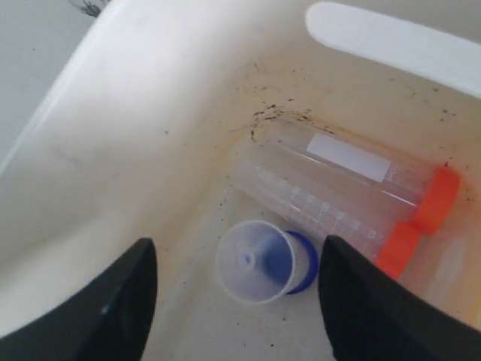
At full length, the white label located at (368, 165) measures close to 0.049 meters.
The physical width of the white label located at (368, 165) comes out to 0.015 meters.
